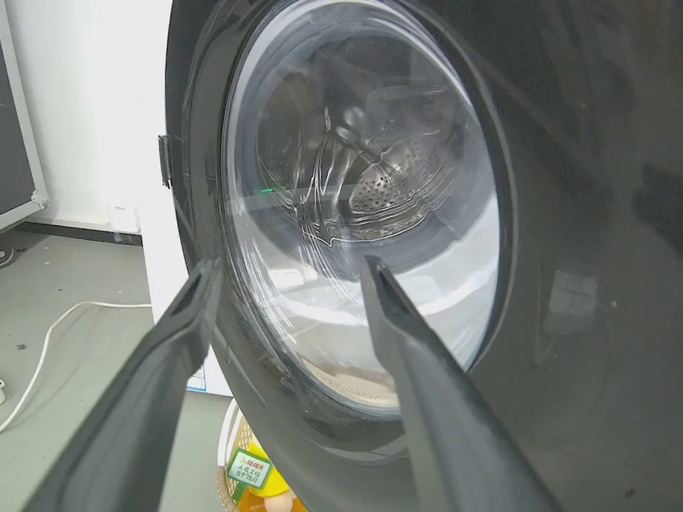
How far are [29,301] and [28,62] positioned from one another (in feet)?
2.15

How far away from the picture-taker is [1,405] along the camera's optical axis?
1.815 feet

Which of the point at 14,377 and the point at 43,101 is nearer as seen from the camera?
the point at 14,377

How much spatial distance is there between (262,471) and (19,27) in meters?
1.20

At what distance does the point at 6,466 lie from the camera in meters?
0.47

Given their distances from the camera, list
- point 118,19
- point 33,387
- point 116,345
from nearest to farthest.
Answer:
point 118,19
point 33,387
point 116,345

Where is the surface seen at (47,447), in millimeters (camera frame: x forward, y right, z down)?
(512, -489, 323)

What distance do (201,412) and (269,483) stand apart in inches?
9.85

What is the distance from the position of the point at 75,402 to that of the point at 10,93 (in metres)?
0.81

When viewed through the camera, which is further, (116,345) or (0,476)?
(116,345)

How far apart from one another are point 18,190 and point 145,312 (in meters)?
0.53

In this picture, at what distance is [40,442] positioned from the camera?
51.6 cm

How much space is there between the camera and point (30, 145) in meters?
0.86

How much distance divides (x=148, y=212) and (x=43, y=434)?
0.45 m

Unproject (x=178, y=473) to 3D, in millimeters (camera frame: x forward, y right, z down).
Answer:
(518, -256, 346)

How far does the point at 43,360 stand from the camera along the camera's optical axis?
0.66 m

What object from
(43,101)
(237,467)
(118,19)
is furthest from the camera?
(43,101)

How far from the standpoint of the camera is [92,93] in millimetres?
855

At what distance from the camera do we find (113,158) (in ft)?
3.09

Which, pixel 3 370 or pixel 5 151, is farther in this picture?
pixel 5 151

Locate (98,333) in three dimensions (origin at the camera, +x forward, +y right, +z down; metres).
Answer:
(0.743, -0.567, 0.183)

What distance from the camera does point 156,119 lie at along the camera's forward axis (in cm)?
38.6

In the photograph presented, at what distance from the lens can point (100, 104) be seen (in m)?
0.87
